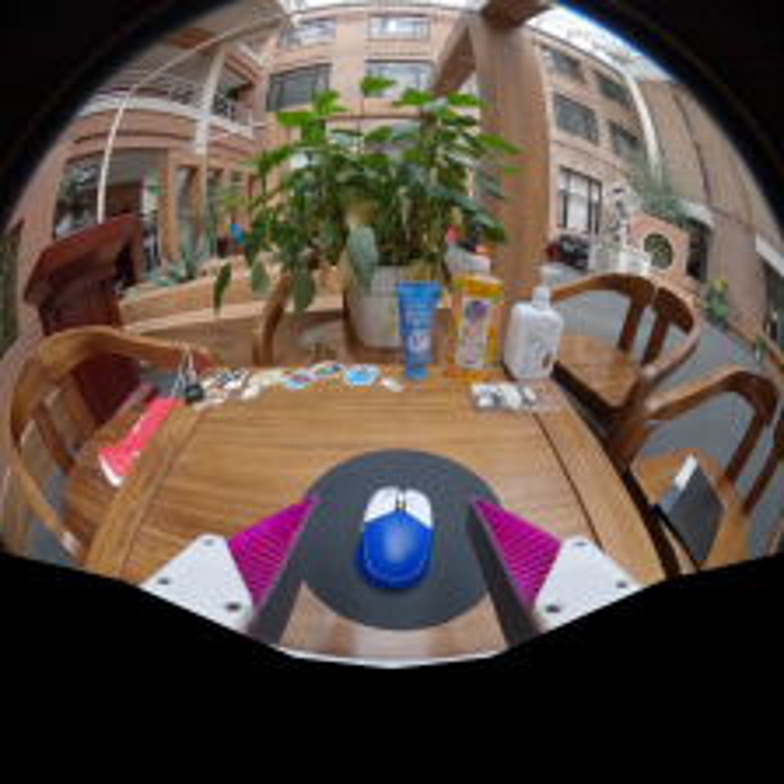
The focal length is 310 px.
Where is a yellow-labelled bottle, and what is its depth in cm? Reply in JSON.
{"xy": [470, 323], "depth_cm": 44.9}
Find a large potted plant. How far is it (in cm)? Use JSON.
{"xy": [351, 194], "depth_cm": 67.8}
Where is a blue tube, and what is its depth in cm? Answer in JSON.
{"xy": [418, 327], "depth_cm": 46.5}
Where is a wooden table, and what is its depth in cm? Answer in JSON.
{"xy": [316, 449], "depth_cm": 36.8}
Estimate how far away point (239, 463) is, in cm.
34.1
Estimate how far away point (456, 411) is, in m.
0.438
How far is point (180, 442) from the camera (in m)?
0.363
